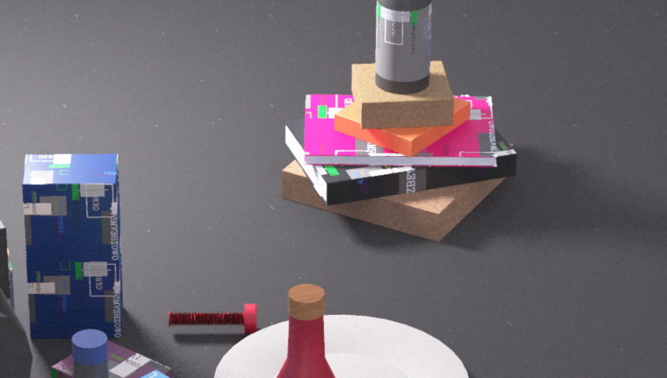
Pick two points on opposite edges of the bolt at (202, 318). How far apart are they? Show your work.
Actual size ≈ 8.9 cm
Edge pixels: (168, 318), (256, 318)
Apparent size = 256 - 168 = 88 px
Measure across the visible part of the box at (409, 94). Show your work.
Actual size ≈ 10.6 cm
Edge pixels: (353, 97), (452, 93)
Apparent size = √((452 - 353)² + (97 - 93)²) = 99 px
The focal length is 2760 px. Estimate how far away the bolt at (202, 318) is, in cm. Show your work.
Depth = focal length × actual size / apparent size = 2760 × 8.9 / 88 = 279.1 cm
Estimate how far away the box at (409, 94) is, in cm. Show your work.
Depth = focal length × actual size / apparent size = 2760 × 10.6 / 99 = 295.5 cm
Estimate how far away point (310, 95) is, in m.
3.08
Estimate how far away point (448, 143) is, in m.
2.98
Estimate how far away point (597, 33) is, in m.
3.40
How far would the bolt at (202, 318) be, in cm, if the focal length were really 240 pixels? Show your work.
Depth = focal length × actual size / apparent size = 240 × 8.9 / 88 = 24.3 cm
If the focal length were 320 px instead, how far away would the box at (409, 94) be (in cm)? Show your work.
Depth = focal length × actual size / apparent size = 320 × 10.6 / 99 = 34.3 cm
